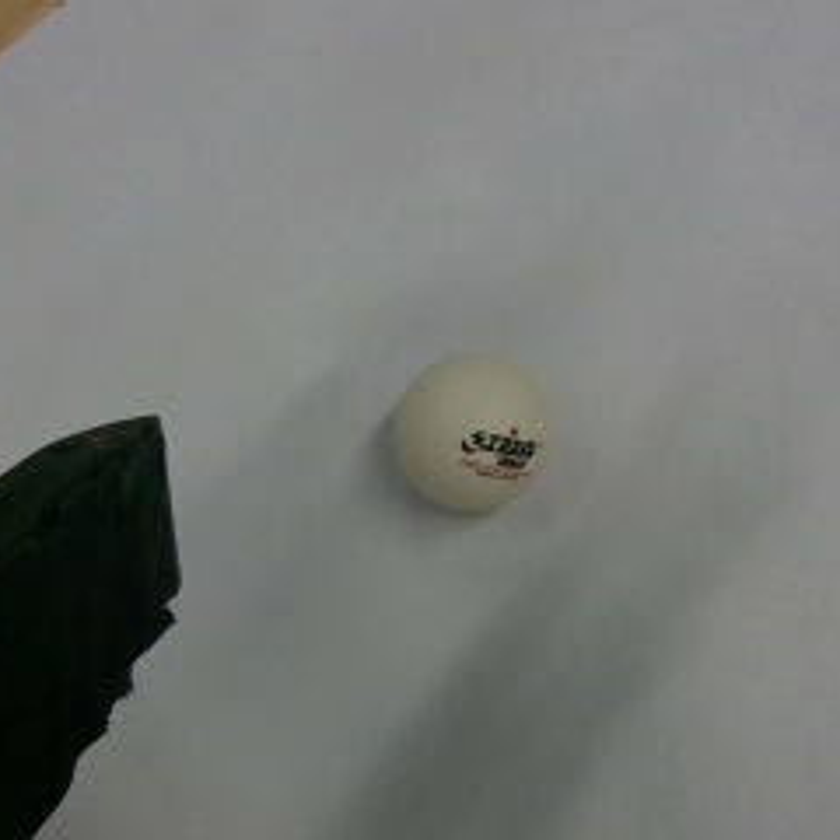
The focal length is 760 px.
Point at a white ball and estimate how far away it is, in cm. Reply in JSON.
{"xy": [474, 411], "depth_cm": 17.8}
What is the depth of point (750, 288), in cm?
22.6
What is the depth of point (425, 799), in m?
0.185
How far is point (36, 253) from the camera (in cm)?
25.1
